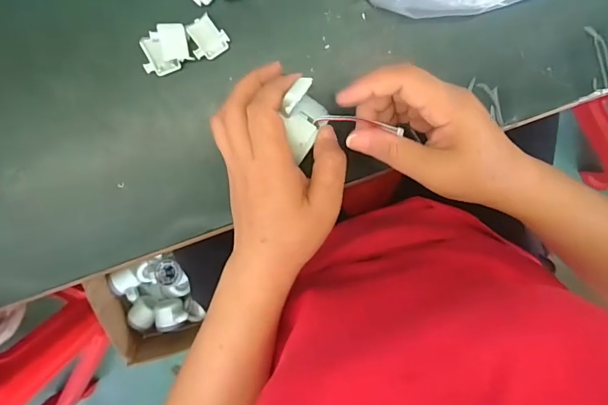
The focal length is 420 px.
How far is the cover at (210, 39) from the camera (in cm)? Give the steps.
Endpoints: (194, 20), (218, 56)
True size ≈ 3.5 cm
Size in pixels = √((218 − 194)² + (56 − 20)²) = 43 px
Distance = focal length × true size / size in pixels = 420 × 3.5 / 43 = 34.2 cm
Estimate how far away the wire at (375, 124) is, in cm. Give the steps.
Endpoints: (314, 119), (405, 130)
True size ≈ 6.4 cm
Size in pixels = √((405 − 314)² + (130 − 119)²) = 92 px
Distance = focal length × true size / size in pixels = 420 × 6.4 / 92 = 29.2 cm
